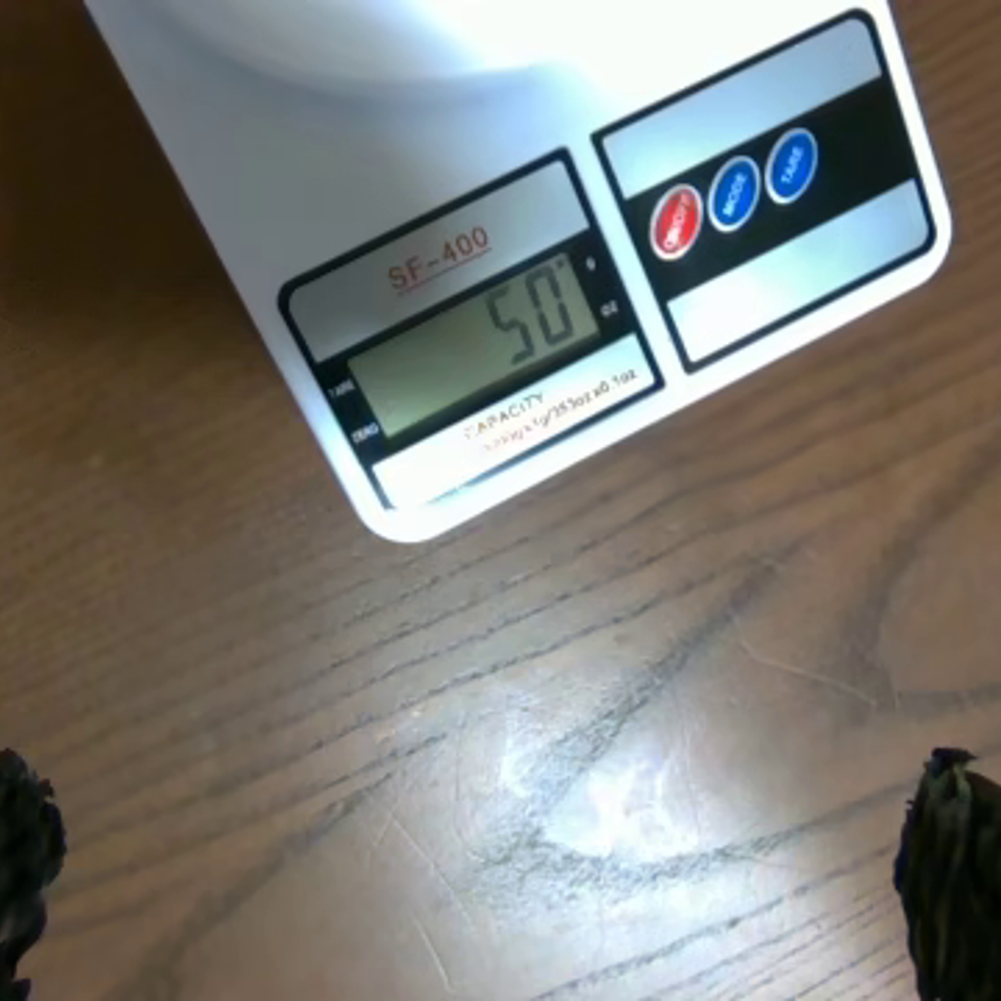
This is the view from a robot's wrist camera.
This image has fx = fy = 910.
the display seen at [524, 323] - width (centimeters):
1.9
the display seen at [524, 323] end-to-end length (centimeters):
5.1
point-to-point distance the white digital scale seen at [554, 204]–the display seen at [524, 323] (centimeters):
2.5
